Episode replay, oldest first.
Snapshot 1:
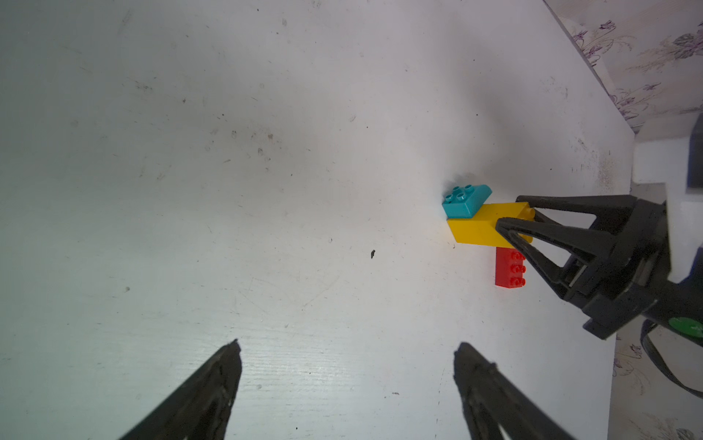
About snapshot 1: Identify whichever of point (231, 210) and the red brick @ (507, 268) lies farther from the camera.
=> I'd go with the red brick @ (507, 268).
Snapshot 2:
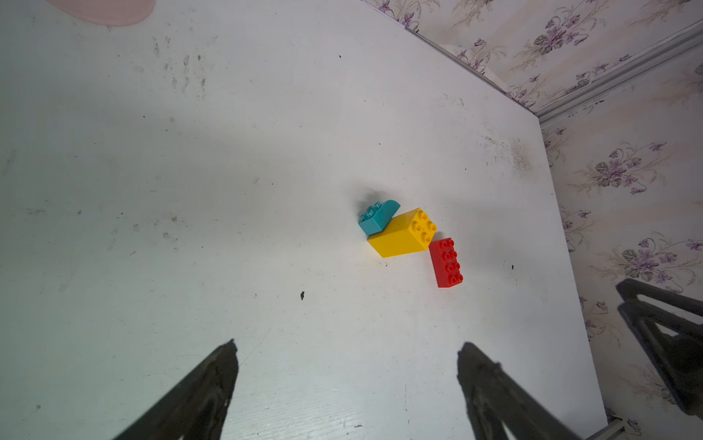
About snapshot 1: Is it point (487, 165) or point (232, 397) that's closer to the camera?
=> I'd say point (232, 397).
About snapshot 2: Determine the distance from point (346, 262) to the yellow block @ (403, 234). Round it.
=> It's about 8 centimeters.
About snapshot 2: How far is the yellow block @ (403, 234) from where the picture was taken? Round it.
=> 27 centimeters or so.
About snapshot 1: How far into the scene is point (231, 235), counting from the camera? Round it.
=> It's roughly 19 centimeters from the lens.
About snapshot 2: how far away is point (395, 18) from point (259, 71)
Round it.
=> Straight line: 35 centimeters.
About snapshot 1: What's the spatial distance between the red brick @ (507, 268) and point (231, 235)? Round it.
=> roughly 34 centimeters
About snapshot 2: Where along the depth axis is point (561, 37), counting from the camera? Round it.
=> That's 56 centimeters.
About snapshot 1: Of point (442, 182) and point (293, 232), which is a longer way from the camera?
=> My answer is point (442, 182).
